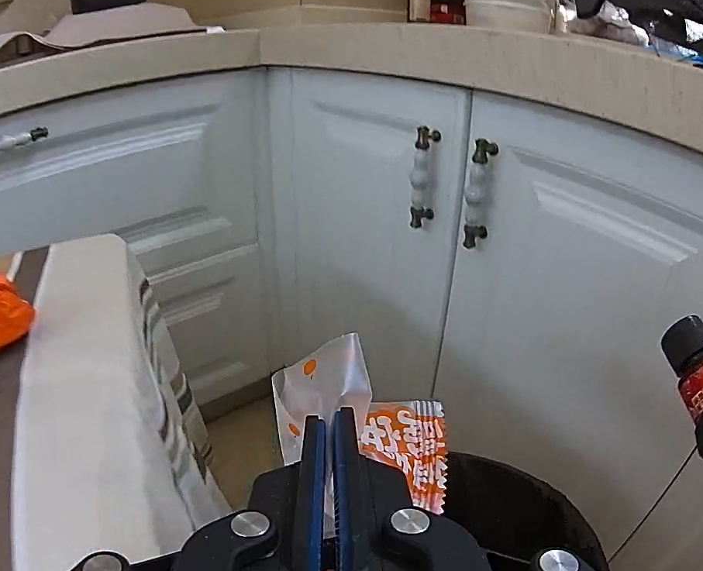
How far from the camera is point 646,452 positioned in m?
0.396

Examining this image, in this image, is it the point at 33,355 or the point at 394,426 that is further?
the point at 33,355

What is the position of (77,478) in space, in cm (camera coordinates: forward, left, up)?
(16.9, 11.8, -8.3)

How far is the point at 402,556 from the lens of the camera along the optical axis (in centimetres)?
7.2

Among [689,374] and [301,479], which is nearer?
[301,479]

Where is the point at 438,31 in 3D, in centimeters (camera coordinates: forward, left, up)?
(41.9, -8.8, 25.3)

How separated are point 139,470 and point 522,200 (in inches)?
16.12

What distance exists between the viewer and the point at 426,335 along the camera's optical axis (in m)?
0.623

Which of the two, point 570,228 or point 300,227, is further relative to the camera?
point 300,227

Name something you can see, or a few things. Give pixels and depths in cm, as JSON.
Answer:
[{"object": "dark trash bin", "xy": [570, 520], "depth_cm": 33.3}, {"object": "crumpled orange wrapper", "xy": [0, 318], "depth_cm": 22.8}, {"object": "beige counter", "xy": [399, 47], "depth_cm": 46.8}]

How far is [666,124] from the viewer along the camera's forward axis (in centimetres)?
28.6

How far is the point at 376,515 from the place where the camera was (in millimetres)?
83

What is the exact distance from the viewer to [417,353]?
0.652 metres

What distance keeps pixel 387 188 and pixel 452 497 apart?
1.225 feet

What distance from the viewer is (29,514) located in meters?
0.148

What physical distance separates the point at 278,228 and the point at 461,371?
0.431 metres

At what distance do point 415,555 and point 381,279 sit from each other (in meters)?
0.596

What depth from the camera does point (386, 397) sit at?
0.747 m
